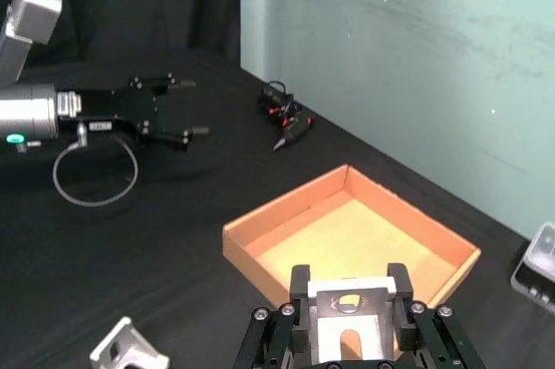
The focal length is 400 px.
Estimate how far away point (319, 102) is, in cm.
114.2
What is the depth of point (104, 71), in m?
0.77
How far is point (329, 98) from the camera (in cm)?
110.8
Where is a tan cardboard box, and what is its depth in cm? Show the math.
Position in the image: (291, 220)
Opposite edges: (223, 235), (461, 235)
Size in the image = 461 − 223 = 238 px
True size ≈ 26.6 cm
Depth = focal length × true size / size in the image = 400 × 26.6 / 238 = 44.7 cm
